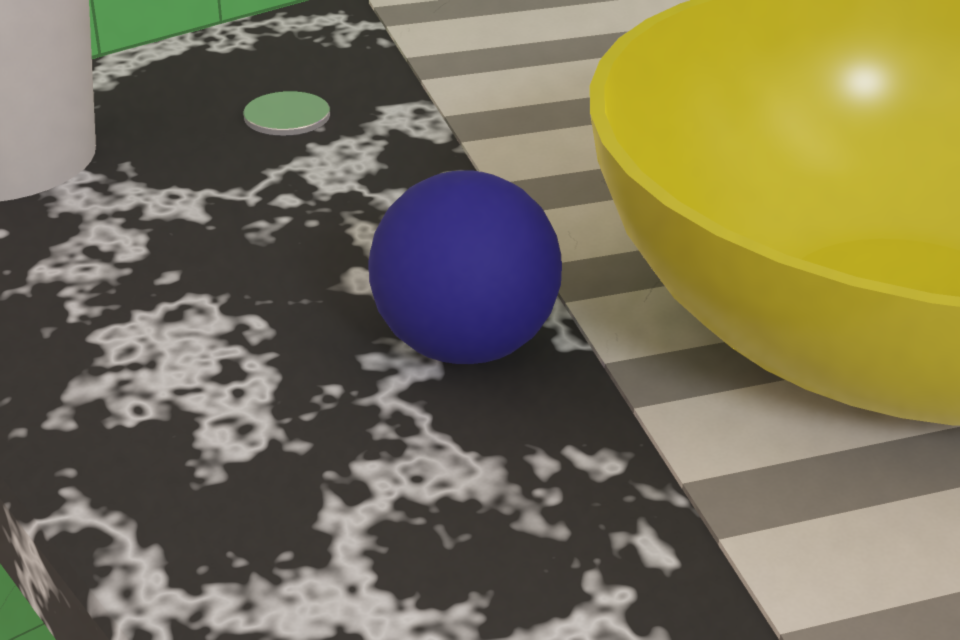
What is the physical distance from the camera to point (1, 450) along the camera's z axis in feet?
0.934

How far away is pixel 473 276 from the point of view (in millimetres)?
284

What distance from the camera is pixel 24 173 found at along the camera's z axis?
363 millimetres

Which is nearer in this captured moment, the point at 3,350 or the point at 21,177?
the point at 3,350

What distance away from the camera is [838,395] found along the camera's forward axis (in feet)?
0.889

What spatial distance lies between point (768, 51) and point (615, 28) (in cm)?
10.9

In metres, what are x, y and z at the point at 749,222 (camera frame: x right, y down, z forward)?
(0.062, -0.023, 0.341)

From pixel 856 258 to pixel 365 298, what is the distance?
11.2 centimetres

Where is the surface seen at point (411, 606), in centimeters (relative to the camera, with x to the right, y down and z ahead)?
(-1.2, 4.9, 25.1)

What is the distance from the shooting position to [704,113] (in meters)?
0.343

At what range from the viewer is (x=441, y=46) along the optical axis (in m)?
0.441

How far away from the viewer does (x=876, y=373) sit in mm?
253

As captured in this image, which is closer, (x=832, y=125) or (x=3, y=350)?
(x=3, y=350)

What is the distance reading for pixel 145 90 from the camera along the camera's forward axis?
0.417 meters

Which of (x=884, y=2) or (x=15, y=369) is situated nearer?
(x=15, y=369)

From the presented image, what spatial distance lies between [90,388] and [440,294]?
3.00 inches

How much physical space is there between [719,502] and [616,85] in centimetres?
9.4
